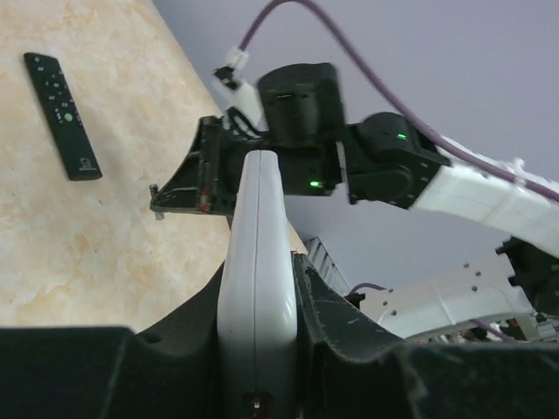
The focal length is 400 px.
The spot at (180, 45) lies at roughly 79.1 centimeters from the camera.
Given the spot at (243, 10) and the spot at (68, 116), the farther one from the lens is the spot at (243, 10).
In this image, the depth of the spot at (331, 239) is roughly 88.5 centimeters.
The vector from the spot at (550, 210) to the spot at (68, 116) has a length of 50.1 centimeters.
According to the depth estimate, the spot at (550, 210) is 37.1 centimeters from the camera.
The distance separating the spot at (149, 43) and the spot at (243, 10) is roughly 19.5 centimeters.
